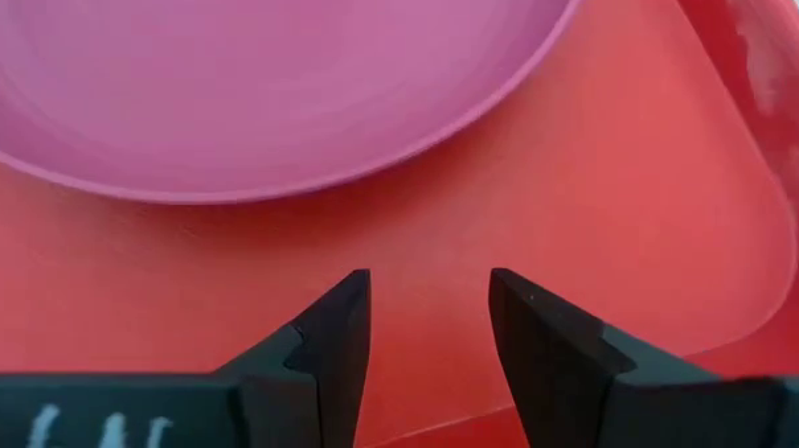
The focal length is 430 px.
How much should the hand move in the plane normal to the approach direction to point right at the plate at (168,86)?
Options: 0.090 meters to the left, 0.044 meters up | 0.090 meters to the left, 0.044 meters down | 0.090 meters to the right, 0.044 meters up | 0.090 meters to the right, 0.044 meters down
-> 0.090 meters to the left, 0.044 meters up
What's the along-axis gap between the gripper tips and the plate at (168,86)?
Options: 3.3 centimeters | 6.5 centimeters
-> 6.5 centimeters
